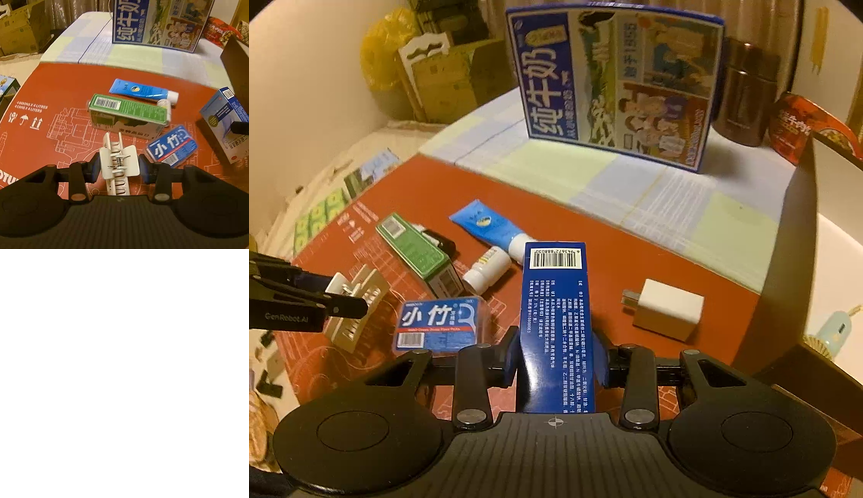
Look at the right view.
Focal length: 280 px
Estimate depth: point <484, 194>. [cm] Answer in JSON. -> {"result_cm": 37.2}
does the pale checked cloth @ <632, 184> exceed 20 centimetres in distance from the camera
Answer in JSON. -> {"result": true}
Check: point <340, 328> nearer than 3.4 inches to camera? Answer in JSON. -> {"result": false}
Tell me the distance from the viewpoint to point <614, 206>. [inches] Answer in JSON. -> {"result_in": 13.0}
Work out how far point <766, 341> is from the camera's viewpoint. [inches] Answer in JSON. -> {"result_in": 5.7}
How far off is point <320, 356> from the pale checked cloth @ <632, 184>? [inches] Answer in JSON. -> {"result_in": 17.3}
